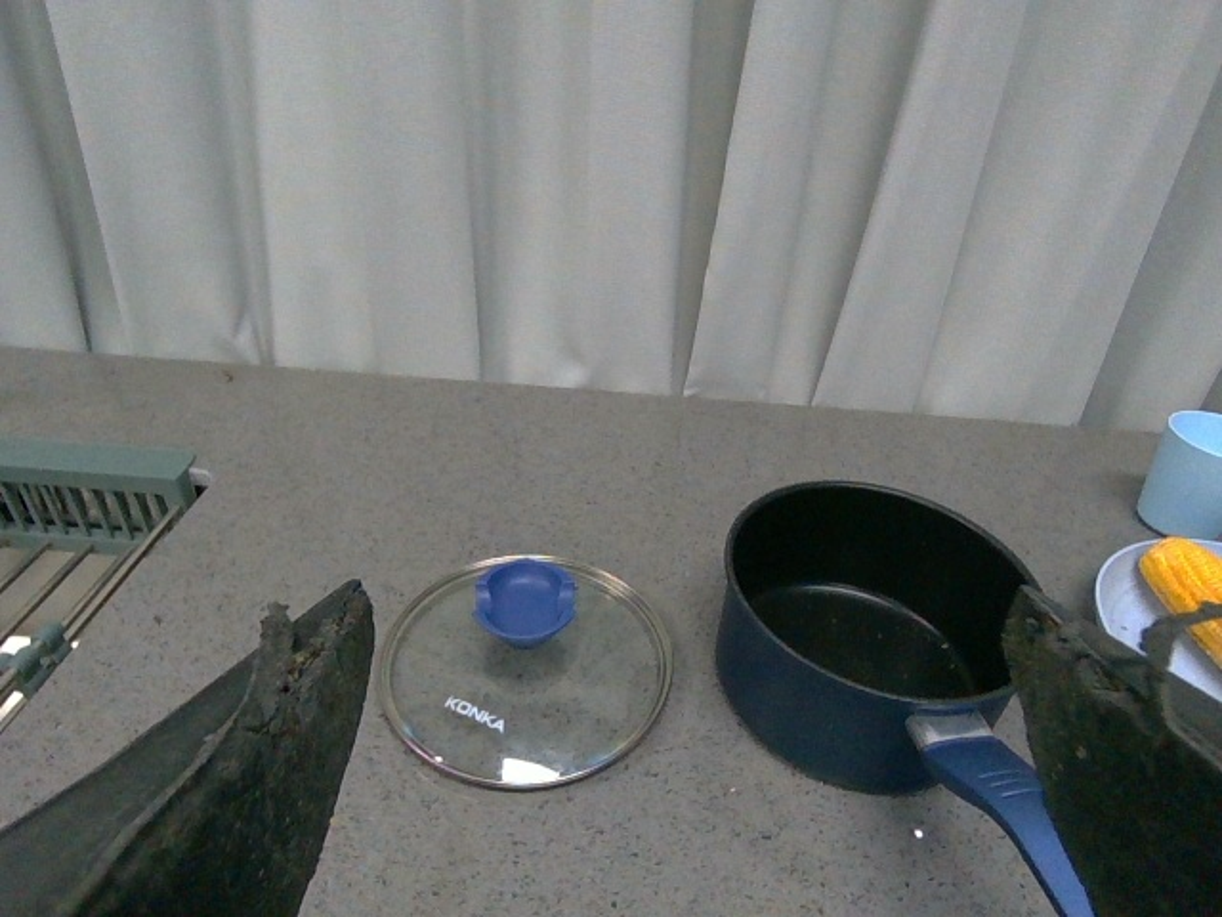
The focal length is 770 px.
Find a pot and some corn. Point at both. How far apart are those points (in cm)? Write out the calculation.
Pot: at (867, 597), depth ~ 50.2 cm
Corn: at (1180, 568), depth ~ 49.6 cm
Gap in the image plane ~ 20.6 cm
Depth gap = 50.2 - 49.6 = 0.6 cm
Straight-line distance = sqrt(gap in the image plane**2 + depth gap**2) = sqrt(20.6**2 + 0.6**2) = 20.6 cm
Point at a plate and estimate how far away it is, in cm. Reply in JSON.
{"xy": [1127, 602], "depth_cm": 51.6}
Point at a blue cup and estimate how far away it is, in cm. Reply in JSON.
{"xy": [1180, 495], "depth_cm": 58.0}
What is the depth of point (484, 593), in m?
0.421
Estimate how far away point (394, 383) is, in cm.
72.6
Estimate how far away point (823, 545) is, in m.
0.492
